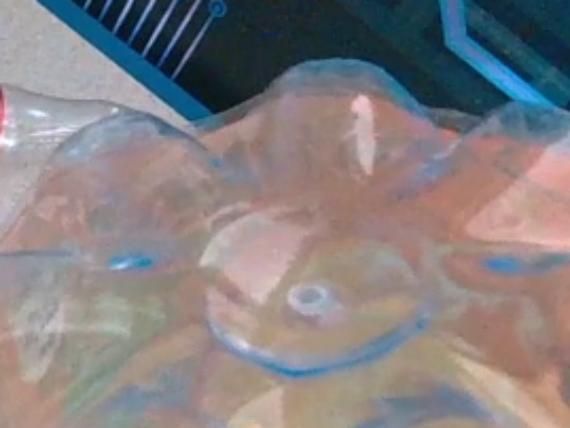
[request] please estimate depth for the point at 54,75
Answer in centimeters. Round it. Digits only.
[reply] 70
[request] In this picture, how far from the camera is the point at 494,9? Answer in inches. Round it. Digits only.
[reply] 25
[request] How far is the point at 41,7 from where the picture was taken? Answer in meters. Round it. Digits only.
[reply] 0.75
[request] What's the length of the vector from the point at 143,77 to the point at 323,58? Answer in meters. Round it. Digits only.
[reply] 0.18
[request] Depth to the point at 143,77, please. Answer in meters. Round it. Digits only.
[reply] 0.78
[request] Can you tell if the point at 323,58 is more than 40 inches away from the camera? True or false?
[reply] false
